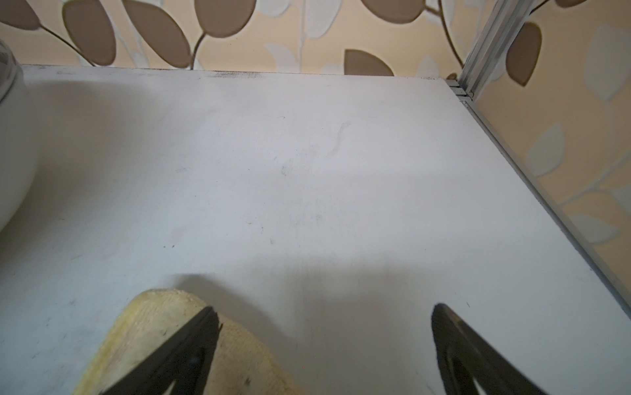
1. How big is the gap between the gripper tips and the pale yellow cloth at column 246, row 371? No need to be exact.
6 centimeters.
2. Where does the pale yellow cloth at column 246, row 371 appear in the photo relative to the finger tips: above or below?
Below.
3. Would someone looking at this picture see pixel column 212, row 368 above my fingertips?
No.
